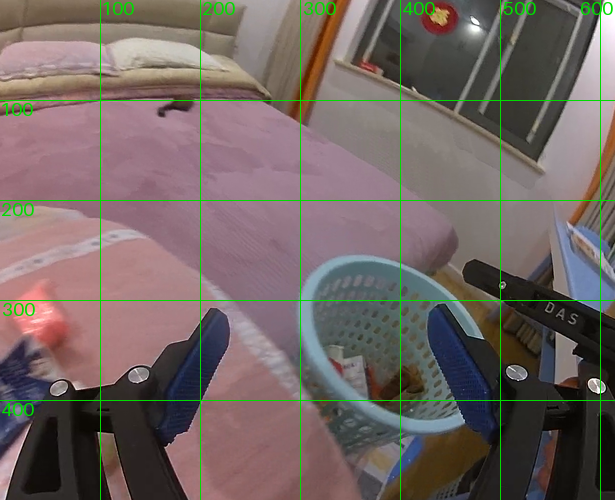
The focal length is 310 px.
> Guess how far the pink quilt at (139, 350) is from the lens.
about 20.5 centimeters
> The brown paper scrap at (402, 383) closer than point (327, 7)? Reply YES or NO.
YES
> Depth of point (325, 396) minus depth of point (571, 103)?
about -78.7 centimeters
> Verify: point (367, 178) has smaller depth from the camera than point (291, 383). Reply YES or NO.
NO
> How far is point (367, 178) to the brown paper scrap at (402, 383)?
about 92.5 centimeters
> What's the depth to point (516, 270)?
about 157.8 centimeters
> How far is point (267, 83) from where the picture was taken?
about 238.0 centimeters
